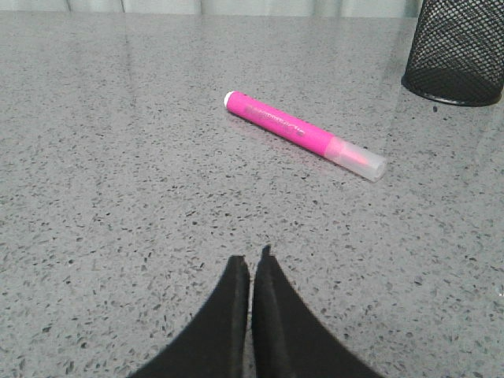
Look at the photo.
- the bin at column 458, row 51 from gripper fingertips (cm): 30.3
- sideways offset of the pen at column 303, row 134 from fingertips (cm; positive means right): 3.6
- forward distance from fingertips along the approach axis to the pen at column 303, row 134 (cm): 14.9
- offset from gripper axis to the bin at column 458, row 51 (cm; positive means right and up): (17.6, 5.2)
